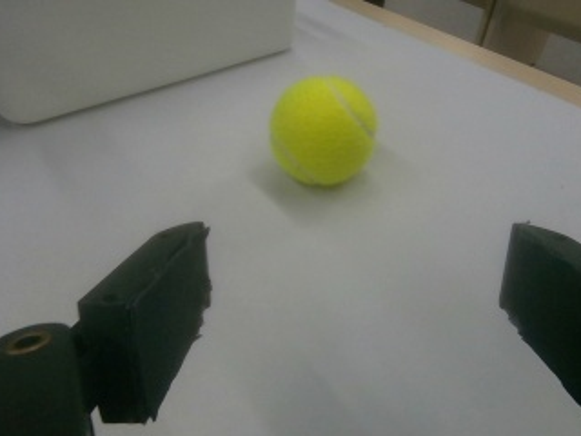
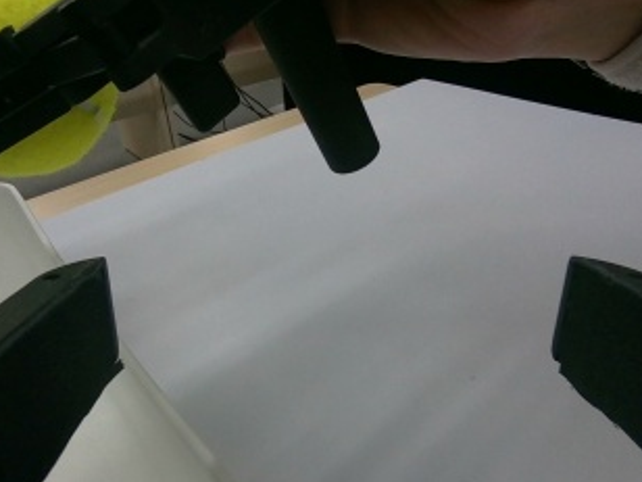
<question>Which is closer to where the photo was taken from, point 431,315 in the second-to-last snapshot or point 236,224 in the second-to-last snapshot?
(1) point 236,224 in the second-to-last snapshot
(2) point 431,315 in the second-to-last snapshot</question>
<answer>2</answer>
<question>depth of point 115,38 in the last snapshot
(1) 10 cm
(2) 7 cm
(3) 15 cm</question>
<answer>1</answer>
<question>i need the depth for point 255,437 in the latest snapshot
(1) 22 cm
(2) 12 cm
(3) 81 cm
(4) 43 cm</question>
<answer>1</answer>
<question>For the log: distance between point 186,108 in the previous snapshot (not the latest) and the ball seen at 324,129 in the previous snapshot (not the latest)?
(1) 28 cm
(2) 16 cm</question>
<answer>2</answer>
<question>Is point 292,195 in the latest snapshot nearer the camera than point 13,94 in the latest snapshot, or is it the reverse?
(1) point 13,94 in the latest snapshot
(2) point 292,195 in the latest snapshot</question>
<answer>1</answer>
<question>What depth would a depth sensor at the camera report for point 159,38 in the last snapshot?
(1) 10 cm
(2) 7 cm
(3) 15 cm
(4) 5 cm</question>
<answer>1</answer>
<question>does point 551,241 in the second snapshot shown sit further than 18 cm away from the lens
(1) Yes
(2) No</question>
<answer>1</answer>
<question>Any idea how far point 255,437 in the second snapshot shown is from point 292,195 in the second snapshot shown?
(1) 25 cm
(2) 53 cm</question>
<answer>1</answer>
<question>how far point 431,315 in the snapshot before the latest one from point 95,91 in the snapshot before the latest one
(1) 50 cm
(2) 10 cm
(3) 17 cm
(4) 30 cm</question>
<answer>4</answer>
